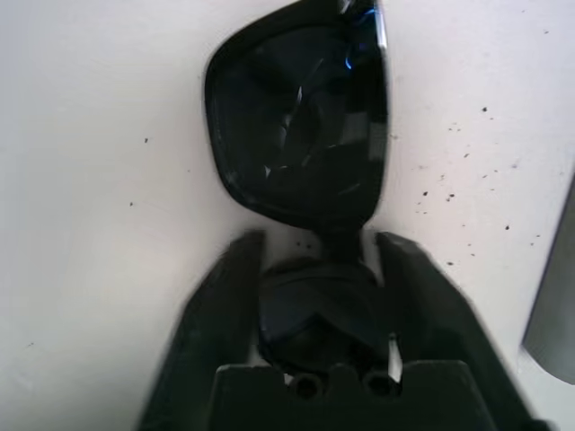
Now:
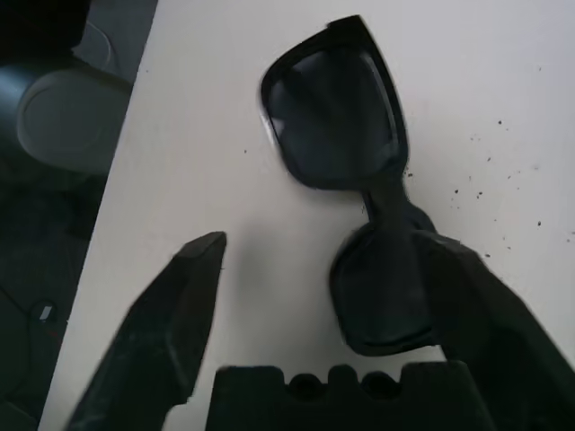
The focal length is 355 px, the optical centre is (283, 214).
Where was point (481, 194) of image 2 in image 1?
[452, 196]
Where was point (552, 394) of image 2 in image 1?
on the gripper
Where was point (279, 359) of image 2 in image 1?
hidden
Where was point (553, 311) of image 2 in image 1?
[505, 315]
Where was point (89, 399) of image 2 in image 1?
on the gripper
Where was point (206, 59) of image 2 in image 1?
out of view
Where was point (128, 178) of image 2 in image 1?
out of view
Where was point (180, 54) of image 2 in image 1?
out of view
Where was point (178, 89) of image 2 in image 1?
out of view
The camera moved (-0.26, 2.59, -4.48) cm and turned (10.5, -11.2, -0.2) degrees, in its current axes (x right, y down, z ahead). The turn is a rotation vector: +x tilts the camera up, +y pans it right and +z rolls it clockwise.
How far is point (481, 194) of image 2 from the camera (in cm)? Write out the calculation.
Match in image 1: (452, 196)
Lens distortion: small
Without the rotation = (452, 196) rotated by (-10.5, 11.2, 0.2) degrees = (549, 264)
Parallax in y = 264 - 194 = 70 px
Pixels from centre = 264 - 214 = 50 px
Depth = (focal length * move down - pixels from centre * move ahead) / parallax = (355 * 2.59 - 50 * (-4.48)) / 70 = (919.45 - (-224)) / 70 = 1143.45 / 70 = 16.3 cm
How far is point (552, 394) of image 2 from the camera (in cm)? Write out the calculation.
Match in image 1: it moves with the camera, so can't triangulate
Depth ≈ 6.3 cm
